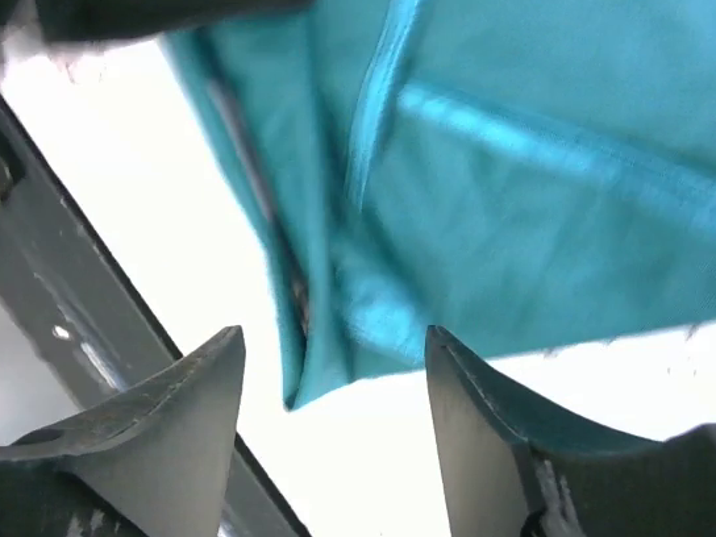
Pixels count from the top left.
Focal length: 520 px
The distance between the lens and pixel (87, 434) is 0.08 m.
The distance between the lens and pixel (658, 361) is 0.18 m.
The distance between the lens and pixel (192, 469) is 0.10 m.
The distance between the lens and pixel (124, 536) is 0.07 m.
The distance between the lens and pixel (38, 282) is 0.33 m.
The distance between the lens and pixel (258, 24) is 0.18 m.
